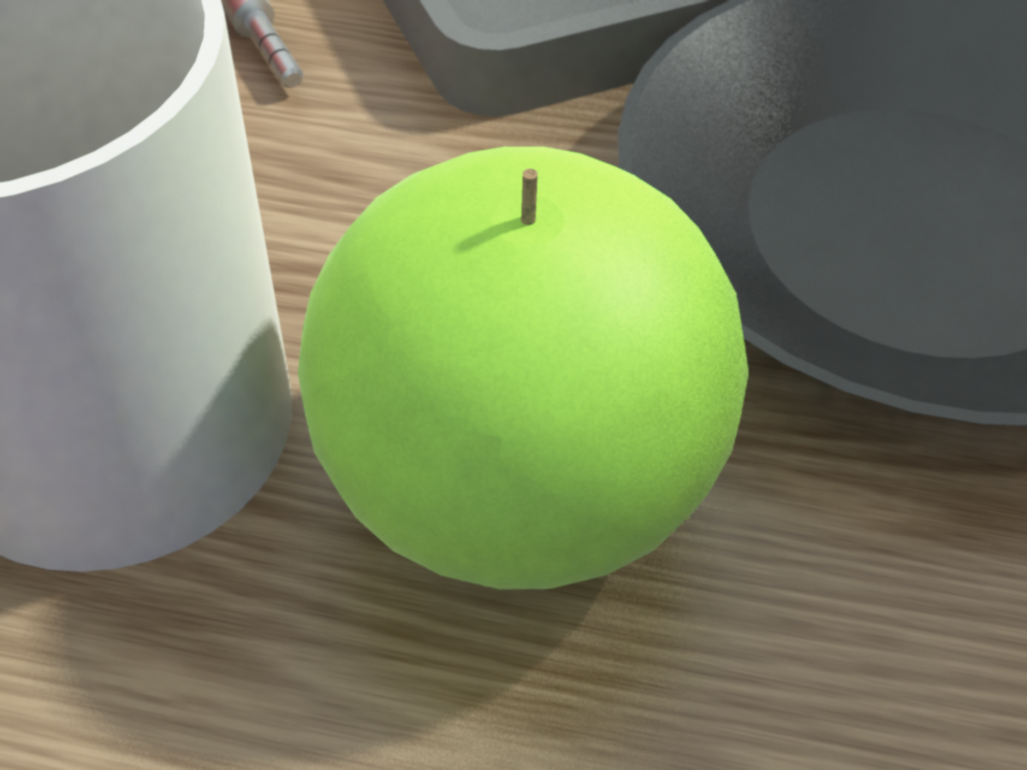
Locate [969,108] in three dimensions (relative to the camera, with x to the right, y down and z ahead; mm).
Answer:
(120, -73, 348)

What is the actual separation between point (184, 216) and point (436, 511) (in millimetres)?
63

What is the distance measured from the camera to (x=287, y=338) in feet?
0.987

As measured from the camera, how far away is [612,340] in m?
0.209

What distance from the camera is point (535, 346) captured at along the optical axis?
0.680ft

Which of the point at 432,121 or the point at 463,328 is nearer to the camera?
the point at 463,328

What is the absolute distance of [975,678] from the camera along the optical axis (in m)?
0.251

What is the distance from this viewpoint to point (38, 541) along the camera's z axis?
0.254 meters

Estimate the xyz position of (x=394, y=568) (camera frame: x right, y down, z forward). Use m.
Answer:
(-0.024, 0.037, 0.263)

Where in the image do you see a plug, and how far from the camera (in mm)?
(264, 36), 356 mm

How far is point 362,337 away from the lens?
0.216 metres

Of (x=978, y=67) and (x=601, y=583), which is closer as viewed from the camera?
(x=601, y=583)

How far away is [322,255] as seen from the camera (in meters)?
0.317

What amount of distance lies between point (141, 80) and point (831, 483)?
0.532 feet

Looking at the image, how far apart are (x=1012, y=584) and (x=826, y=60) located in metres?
0.154

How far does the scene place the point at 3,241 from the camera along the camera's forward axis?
19.2cm

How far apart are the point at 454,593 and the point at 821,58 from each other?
0.182m

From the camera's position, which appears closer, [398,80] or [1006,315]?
[1006,315]
